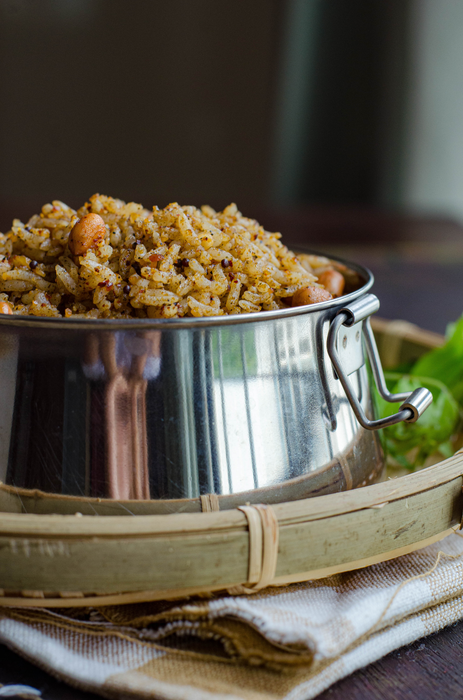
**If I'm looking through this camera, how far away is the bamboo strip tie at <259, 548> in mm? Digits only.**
254

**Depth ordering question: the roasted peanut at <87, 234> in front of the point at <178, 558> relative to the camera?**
No.

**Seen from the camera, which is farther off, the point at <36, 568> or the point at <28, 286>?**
point at <28, 286>

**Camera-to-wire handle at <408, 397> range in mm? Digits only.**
291

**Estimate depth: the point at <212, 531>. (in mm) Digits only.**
250

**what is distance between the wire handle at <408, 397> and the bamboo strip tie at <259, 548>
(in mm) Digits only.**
68

